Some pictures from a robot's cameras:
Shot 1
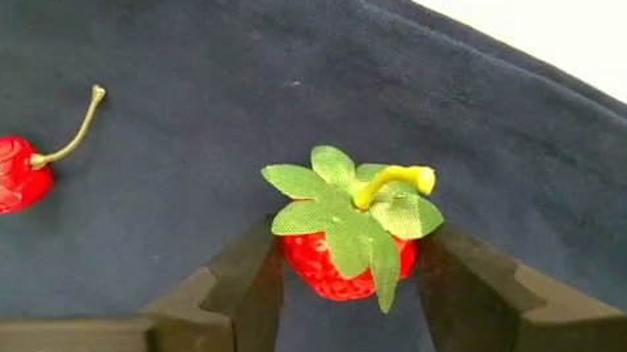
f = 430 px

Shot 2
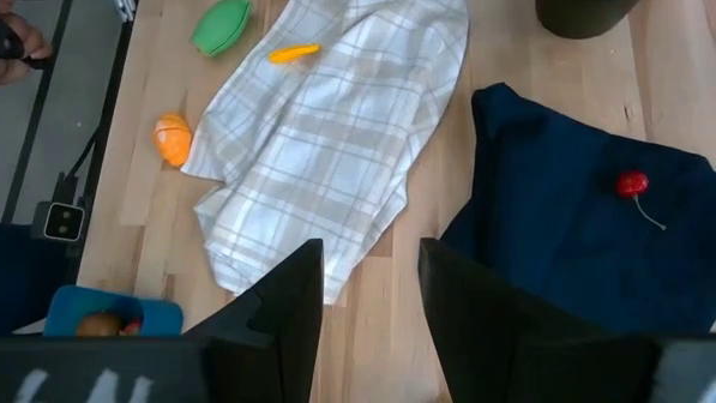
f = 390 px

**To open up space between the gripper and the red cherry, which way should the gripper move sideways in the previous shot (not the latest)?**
right

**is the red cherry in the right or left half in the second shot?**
right

